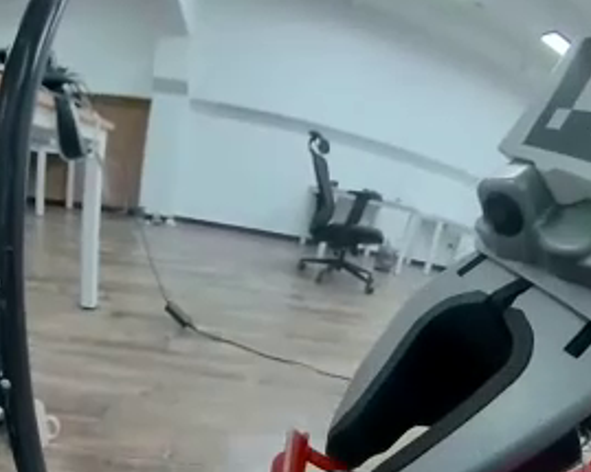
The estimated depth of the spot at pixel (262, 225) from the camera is 420.1 cm.
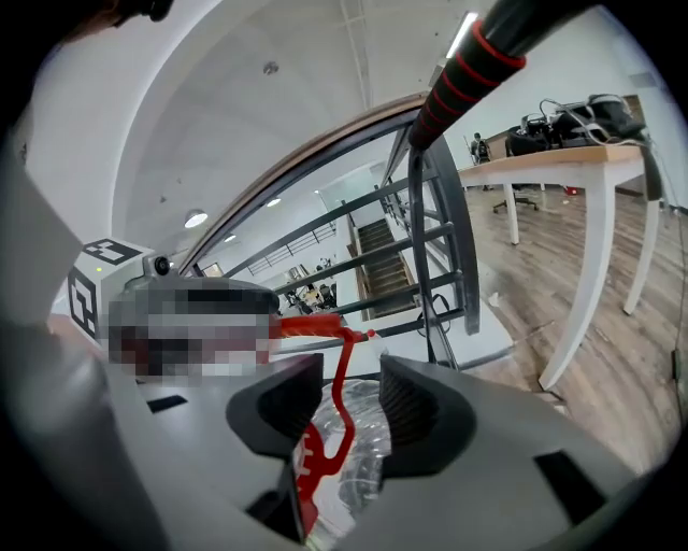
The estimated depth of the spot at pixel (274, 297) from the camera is 15.7 cm.
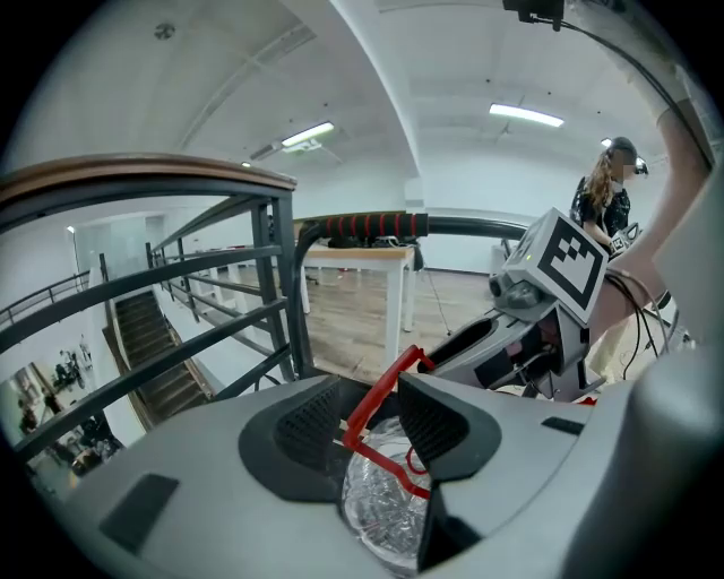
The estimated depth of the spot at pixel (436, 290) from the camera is 260.3 cm.
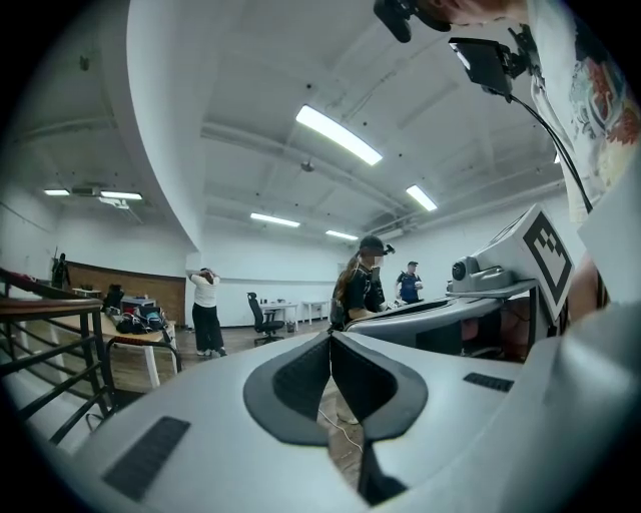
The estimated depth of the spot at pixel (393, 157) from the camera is 266.5 cm.
